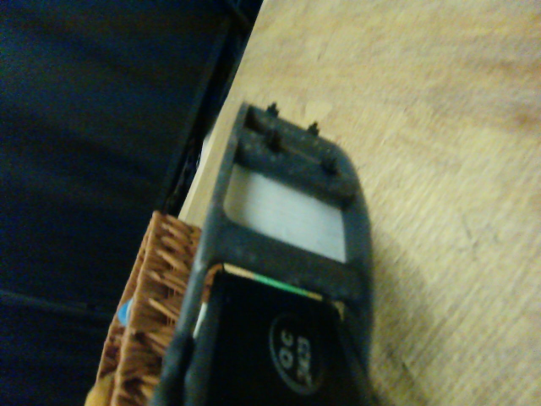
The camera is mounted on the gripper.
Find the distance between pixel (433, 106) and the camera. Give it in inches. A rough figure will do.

5

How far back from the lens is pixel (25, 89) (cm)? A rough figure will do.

46

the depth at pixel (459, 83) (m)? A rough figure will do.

0.11

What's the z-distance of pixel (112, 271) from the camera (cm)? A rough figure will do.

60

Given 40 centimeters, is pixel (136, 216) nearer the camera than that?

no

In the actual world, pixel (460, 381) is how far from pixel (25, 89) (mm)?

631

